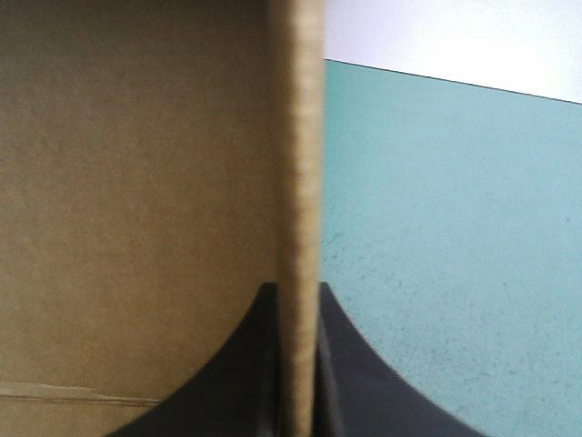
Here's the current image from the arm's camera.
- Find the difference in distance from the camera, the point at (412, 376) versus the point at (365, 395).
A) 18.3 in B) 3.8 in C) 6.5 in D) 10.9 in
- D
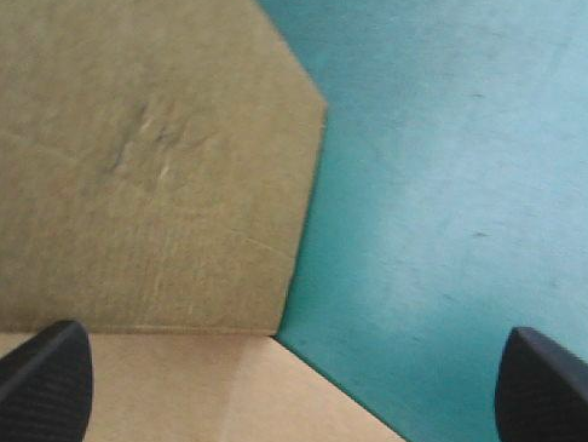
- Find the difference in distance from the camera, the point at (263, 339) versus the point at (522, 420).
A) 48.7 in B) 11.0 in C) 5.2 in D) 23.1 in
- C
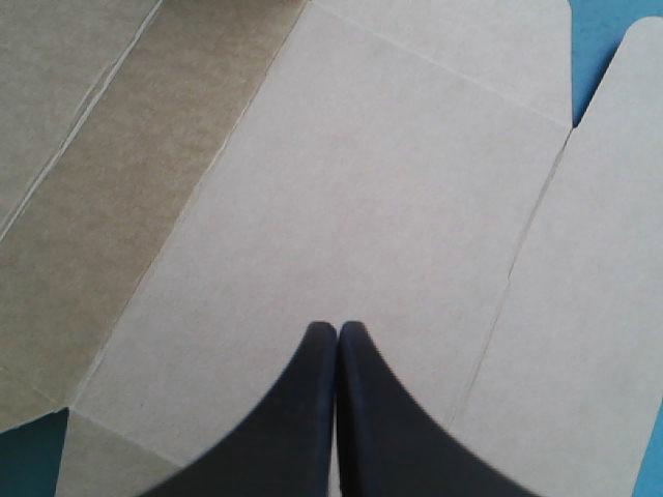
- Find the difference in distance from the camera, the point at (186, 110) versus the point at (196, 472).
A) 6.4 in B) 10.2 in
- B
